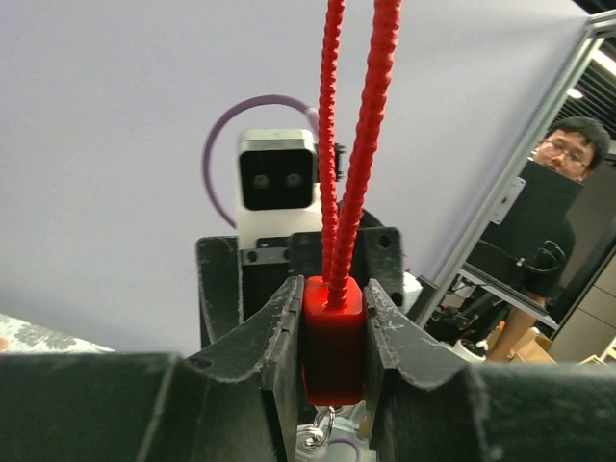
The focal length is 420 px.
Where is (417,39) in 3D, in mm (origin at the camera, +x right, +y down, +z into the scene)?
(191, -333, 708)

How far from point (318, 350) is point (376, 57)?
7.6cm

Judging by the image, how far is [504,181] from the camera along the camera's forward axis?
2.567 ft

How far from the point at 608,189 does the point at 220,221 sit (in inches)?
205.73

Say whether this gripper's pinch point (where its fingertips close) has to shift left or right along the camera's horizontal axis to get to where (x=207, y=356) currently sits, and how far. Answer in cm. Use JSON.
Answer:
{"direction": "left", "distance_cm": 2.8}

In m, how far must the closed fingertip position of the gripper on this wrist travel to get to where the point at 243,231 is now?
0.10

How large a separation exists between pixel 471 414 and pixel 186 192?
76.0 centimetres

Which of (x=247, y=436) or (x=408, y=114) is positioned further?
(x=408, y=114)

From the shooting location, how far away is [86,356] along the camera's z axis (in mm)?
36

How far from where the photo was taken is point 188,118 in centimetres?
71.8

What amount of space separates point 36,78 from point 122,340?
48.1 centimetres

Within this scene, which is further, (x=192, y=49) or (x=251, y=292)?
(x=192, y=49)

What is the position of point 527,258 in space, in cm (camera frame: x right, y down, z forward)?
(50.2, 6.2, 90.6)

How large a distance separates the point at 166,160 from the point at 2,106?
0.26m

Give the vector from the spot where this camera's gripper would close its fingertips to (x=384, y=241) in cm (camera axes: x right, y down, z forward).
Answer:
(3.2, -1.5, 7.0)

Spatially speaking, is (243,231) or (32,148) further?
(32,148)

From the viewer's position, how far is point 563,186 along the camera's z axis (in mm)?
884

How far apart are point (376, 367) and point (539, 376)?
60mm

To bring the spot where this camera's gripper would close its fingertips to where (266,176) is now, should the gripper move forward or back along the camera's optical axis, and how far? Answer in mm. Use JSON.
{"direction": "forward", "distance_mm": 84}

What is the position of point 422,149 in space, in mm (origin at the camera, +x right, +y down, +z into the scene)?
(216, -153, 767)

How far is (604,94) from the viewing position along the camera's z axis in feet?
11.66

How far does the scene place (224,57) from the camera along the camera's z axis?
694 millimetres

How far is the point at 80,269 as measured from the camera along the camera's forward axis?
2.555ft

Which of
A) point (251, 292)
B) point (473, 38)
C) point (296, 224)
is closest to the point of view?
point (251, 292)

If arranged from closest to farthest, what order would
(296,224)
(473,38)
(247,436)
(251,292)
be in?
(247,436) < (251,292) < (296,224) < (473,38)

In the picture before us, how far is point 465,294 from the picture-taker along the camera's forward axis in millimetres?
1071

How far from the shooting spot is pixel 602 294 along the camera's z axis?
412.9 cm
